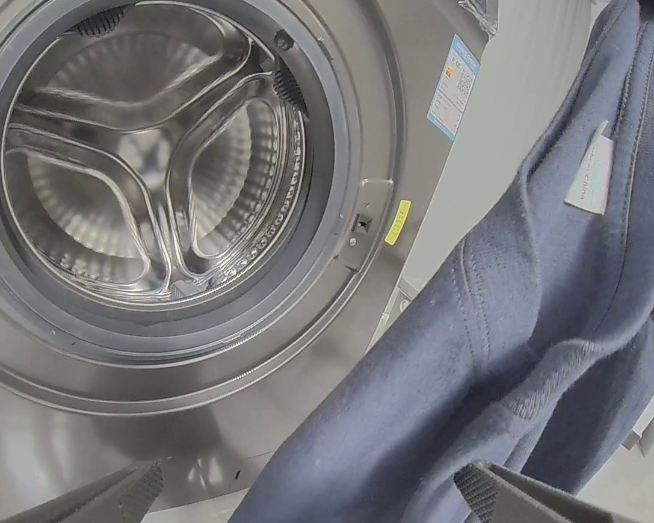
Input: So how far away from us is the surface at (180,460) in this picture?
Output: Approximately 0.311 meters
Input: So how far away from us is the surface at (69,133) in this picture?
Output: Approximately 0.353 meters
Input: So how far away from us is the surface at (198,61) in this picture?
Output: Approximately 0.430 meters
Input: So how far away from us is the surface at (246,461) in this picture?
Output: Approximately 0.387 meters
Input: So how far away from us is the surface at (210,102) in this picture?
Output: Approximately 0.464 meters
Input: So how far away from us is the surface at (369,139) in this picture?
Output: Approximately 0.311 meters
